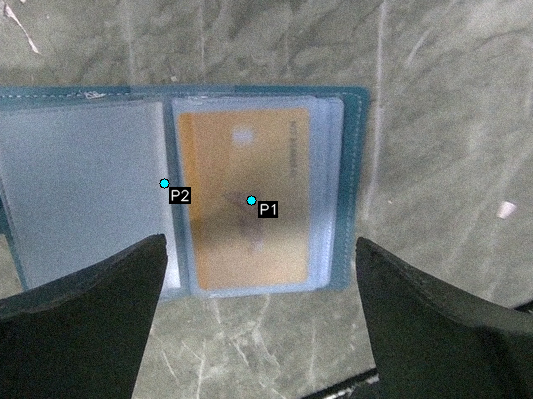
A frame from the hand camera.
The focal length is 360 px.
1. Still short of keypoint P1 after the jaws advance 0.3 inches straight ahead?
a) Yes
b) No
a
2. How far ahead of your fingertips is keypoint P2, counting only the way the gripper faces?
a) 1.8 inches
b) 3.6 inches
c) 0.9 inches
c
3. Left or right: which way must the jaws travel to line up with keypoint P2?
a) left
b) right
a
